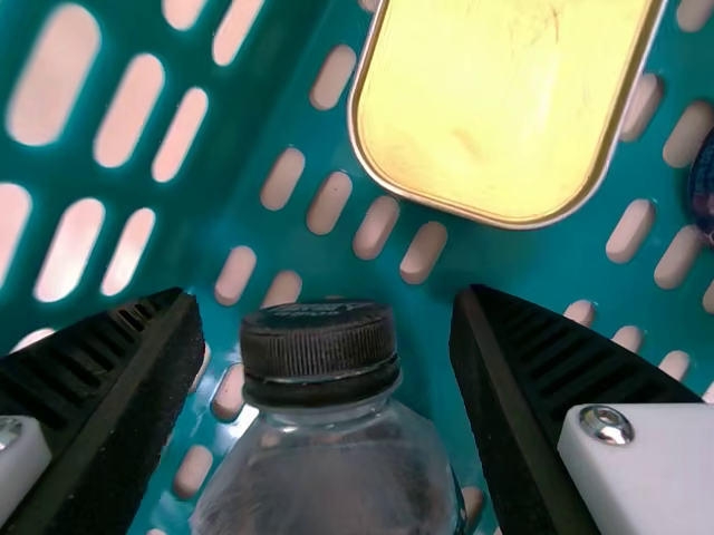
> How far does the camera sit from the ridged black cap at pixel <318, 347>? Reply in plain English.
It's roughly 9.4 cm from the lens.
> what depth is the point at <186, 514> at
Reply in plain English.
Approximately 16.0 cm.
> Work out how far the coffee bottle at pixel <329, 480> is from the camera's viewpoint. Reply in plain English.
The coffee bottle at pixel <329, 480> sits about 9.3 cm away.
